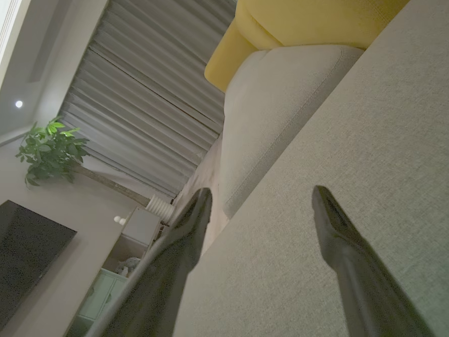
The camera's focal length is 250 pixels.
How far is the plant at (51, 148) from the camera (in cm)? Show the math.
Actual size ≈ 69.0 cm
Edge pixels: (49, 121), (54, 178)
Size in pixels = sqrt((54 - 49)^2 + (178 - 121)^2) = 57 px
Depth = focal length * actual size / size in pixels = 250 * 69.0 / 57 = 302.6 cm
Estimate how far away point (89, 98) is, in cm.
342.4
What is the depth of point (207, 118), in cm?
369.1
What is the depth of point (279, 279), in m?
0.243
